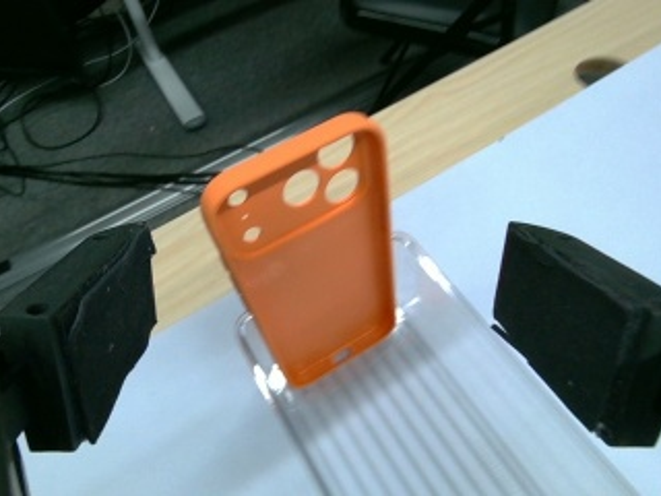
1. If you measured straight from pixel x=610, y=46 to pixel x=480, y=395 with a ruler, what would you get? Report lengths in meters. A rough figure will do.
0.37
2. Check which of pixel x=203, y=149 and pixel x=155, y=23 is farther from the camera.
pixel x=155, y=23
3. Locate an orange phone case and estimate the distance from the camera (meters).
x=304, y=249, 0.20 meters
